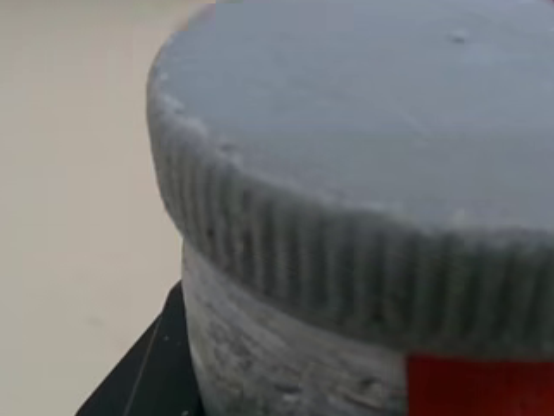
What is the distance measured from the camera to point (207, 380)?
0.063 metres

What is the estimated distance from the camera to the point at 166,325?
76 millimetres

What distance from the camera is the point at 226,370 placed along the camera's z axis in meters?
0.059

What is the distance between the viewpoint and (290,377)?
55mm

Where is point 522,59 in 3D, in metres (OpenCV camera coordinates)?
(0.021, -0.013, 0.057)

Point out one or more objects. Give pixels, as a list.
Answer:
- lid (475, 147)

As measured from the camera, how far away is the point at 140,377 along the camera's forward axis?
7.0 cm

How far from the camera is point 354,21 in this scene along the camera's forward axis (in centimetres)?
6.3

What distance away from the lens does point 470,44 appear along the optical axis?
0.059 meters

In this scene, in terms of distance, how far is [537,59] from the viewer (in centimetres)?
5.7
